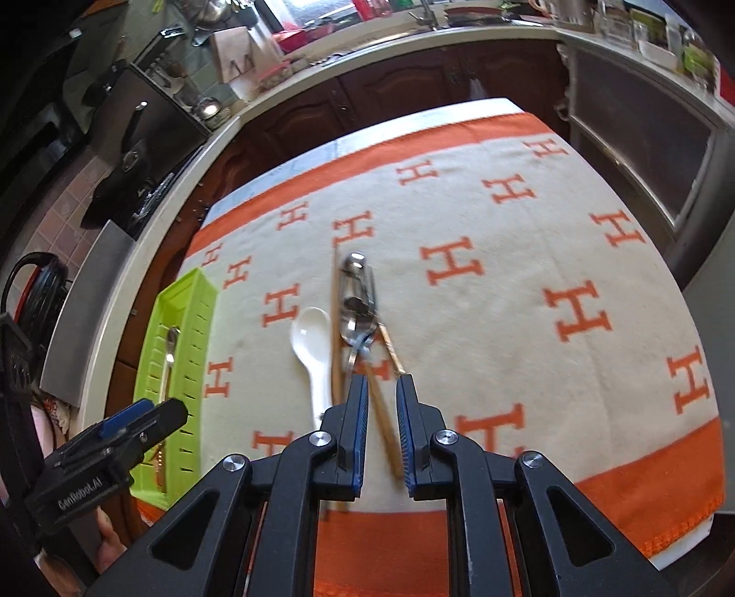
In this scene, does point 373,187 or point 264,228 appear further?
point 264,228

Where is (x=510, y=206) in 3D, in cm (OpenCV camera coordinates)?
(12.9, -10.8, 24.2)

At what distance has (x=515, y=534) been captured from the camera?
0.173ft

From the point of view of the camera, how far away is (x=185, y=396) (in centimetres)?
24.6

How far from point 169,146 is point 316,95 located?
53.1cm

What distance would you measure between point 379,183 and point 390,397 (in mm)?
260

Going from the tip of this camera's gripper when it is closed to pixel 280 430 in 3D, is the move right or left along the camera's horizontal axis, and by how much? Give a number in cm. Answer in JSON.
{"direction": "left", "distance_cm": 8.7}

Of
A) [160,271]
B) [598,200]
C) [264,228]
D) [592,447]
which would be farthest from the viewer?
[160,271]

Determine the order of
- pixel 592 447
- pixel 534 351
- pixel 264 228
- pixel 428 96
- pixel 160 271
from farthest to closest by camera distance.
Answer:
pixel 428 96 → pixel 160 271 → pixel 264 228 → pixel 534 351 → pixel 592 447

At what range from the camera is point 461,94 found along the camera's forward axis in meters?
0.664

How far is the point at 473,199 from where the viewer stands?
0.262 m

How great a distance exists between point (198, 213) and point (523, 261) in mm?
692

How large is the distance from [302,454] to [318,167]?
45.4cm

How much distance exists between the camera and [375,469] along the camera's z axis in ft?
0.584

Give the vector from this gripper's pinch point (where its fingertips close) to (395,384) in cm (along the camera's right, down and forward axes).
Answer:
(1.0, 1.4, 7.5)

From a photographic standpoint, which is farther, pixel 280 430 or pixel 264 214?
pixel 264 214

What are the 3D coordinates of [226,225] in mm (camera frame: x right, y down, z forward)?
(-284, -166, 445)

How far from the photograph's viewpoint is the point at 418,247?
0.257 metres

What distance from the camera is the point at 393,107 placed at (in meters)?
0.721

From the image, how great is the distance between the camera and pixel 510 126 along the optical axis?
12.16 inches

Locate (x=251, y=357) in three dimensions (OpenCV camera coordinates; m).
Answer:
(-0.133, 0.044, 0.268)

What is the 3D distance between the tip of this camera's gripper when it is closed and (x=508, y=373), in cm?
10.0

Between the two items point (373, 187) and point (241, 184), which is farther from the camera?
point (241, 184)

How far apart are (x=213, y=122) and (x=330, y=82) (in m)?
0.478

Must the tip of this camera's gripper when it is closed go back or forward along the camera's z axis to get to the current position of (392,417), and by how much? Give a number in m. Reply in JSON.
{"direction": "forward", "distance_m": 0.064}

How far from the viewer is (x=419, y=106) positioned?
28.24 inches
